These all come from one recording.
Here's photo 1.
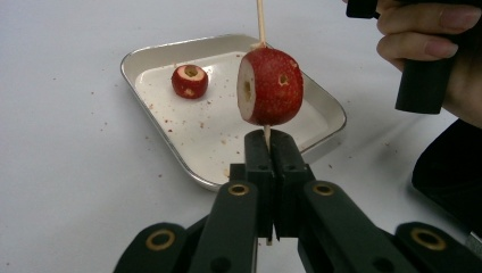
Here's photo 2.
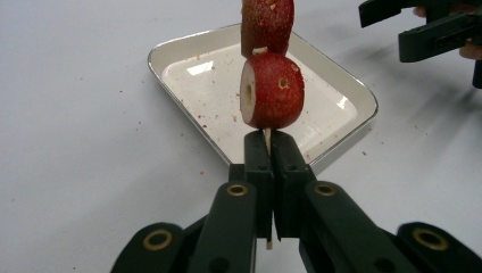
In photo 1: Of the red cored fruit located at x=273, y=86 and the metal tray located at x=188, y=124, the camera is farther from the metal tray.
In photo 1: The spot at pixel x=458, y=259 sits 4.9 cm from the camera.
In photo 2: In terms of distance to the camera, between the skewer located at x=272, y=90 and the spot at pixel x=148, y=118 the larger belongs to the spot at pixel x=148, y=118.
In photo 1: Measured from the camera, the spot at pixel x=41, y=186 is 13.7 cm away.
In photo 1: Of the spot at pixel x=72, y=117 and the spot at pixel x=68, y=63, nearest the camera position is the spot at pixel x=72, y=117.
